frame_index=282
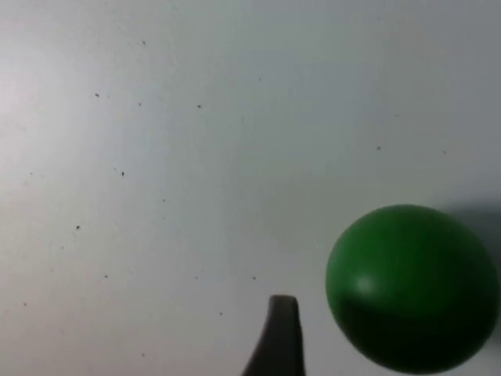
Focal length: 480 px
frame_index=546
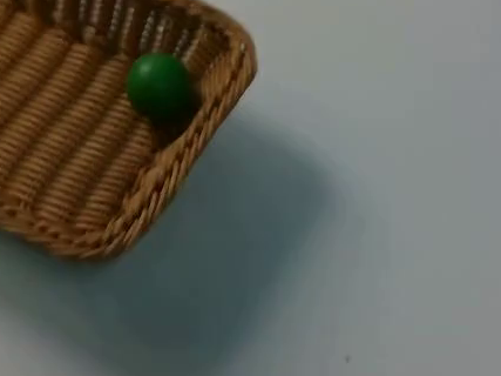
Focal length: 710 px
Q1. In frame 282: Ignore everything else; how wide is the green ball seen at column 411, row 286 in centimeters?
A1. I'd put it at 4.1 centimeters.

